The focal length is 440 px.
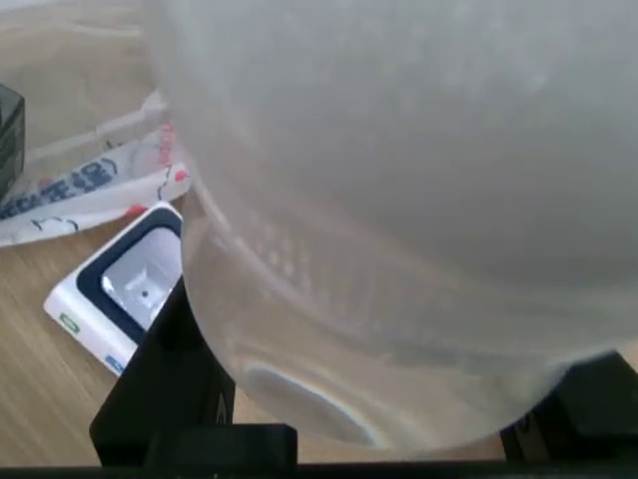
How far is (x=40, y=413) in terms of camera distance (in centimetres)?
31.3

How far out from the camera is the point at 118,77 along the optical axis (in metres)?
0.41

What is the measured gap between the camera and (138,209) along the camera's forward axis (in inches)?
13.77

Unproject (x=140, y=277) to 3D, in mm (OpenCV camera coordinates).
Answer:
(-134, 28, 326)

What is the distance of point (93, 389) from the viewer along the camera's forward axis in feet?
1.10

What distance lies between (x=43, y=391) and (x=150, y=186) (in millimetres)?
174

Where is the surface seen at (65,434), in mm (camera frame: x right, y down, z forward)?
(-186, 144, 317)

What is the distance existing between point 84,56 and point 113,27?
0.04m

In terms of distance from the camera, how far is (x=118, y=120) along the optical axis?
0.42 meters

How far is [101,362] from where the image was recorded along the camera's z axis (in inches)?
13.60

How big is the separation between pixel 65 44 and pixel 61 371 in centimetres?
25.4

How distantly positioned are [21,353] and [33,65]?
8.79 inches

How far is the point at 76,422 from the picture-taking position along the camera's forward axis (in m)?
0.32

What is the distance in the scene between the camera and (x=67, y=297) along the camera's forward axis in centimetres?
30.0

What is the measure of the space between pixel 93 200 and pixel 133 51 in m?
0.15

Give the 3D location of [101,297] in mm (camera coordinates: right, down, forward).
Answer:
(-155, 41, 308)

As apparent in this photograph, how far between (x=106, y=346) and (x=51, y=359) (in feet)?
0.18

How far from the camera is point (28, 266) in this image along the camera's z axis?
338 millimetres
